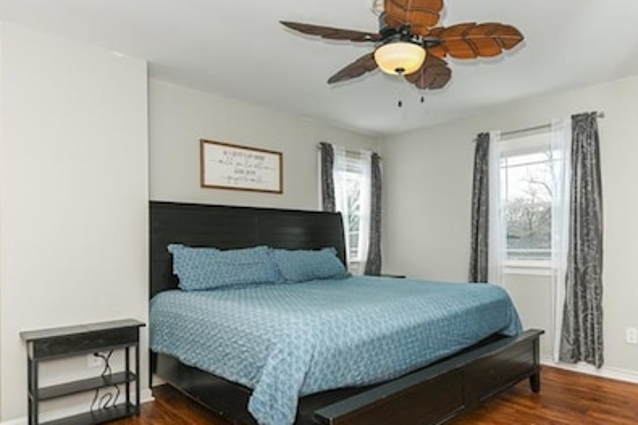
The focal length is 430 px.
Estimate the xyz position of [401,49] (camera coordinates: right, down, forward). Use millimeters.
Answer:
(381, -714, 1992)

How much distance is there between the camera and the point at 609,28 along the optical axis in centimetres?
261

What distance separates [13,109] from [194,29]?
1185mm

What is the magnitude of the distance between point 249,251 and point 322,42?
68.2 inches

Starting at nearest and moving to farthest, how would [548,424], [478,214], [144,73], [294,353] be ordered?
[294,353], [548,424], [144,73], [478,214]

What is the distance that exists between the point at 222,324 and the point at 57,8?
200 centimetres

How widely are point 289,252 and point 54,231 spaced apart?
1.74 metres

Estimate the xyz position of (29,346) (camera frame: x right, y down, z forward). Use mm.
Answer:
(-1702, 820, 2771)

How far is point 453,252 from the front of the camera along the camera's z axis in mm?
4601

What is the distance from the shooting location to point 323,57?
3.28m

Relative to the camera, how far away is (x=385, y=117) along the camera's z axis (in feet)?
15.3

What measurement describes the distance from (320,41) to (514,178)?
2303 mm

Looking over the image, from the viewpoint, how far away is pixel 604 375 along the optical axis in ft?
10.6

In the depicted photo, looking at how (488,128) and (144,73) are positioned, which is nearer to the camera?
(144,73)

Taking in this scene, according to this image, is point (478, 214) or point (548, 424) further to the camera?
point (478, 214)

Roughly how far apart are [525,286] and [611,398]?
1.30 m

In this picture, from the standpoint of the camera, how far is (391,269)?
5297mm

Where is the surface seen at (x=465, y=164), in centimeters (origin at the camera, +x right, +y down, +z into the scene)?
(159, -51, 455)

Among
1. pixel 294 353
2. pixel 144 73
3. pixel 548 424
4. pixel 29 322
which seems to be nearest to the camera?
pixel 294 353

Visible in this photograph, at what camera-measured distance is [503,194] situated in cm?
414

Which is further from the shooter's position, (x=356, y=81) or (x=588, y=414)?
(x=356, y=81)

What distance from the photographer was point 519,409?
8.79 ft

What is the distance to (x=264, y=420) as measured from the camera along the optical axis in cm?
189
